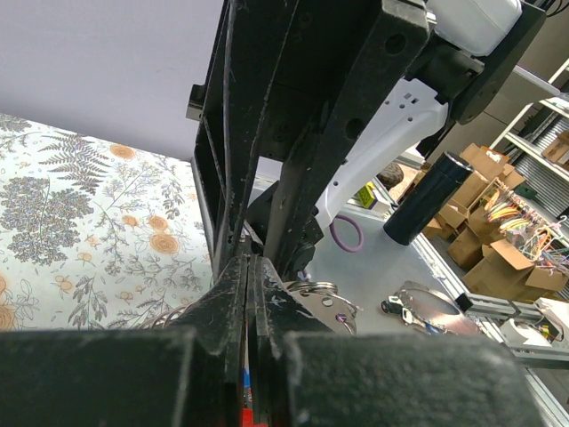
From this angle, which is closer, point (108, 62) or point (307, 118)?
point (307, 118)

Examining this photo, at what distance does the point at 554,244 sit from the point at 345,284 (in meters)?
3.103

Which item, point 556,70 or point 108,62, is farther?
point 556,70

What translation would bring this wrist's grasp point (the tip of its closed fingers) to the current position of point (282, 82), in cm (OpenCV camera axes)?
(1.2, -7.7, 1.7)

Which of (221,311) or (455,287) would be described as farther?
(455,287)

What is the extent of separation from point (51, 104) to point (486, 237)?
3.177 metres

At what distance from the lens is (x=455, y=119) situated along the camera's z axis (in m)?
0.443

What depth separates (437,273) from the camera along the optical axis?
83.1 centimetres

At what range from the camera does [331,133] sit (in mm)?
154

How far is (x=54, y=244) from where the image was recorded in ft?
1.359

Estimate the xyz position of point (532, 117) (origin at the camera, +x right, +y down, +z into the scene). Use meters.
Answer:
(2.409, -0.933, 3.886)

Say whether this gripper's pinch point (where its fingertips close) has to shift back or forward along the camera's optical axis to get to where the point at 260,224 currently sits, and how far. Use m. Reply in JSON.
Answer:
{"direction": "forward", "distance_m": 0.281}

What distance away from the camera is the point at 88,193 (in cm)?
50.4

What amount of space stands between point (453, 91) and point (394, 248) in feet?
1.489

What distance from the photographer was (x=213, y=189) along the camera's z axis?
18.5 centimetres

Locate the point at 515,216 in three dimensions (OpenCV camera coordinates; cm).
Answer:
(177.7, 2.5, 306.6)

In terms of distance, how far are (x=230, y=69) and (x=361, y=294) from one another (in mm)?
545

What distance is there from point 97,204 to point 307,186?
1.402ft

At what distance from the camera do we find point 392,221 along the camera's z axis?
2.813 feet

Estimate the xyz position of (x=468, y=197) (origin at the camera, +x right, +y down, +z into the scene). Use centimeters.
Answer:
(164.3, -14.8, 354.7)

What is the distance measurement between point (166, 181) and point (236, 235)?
1.634 feet

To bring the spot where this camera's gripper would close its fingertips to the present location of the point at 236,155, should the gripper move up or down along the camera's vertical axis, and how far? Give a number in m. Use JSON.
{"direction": "up", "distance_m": 0.043}

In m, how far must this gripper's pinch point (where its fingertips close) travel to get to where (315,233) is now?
0.286

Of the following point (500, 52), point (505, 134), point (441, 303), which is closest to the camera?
point (500, 52)

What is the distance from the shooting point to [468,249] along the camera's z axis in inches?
123.29

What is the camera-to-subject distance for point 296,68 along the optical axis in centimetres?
16.0

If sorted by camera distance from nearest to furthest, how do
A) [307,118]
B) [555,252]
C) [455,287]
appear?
[307,118] → [455,287] → [555,252]
